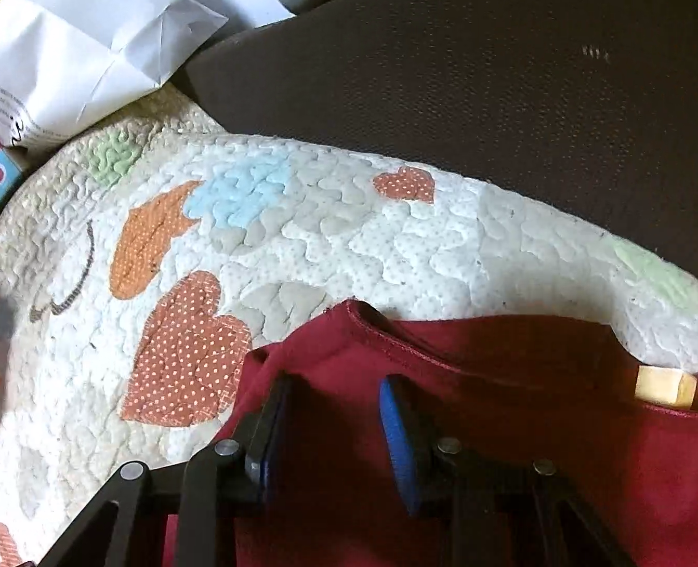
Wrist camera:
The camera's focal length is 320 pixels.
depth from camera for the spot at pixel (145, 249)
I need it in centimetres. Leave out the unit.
22
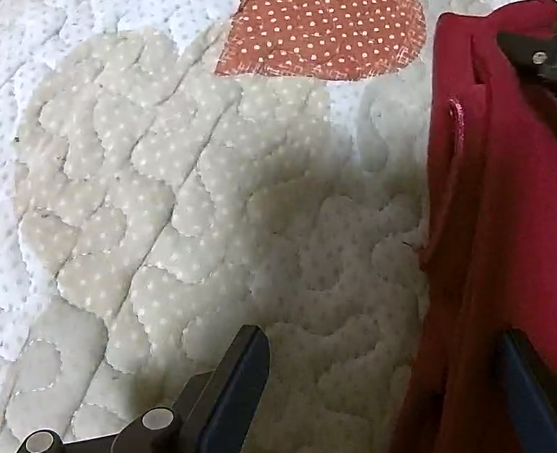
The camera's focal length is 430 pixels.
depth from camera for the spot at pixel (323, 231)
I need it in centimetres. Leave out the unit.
15
